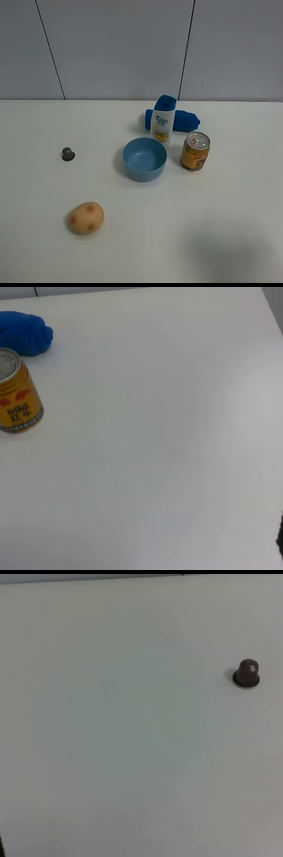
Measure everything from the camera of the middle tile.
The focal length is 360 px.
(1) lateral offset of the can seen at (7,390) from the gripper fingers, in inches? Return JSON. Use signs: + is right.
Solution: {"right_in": -5.2}
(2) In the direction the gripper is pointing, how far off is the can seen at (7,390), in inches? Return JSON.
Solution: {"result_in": 11.9}
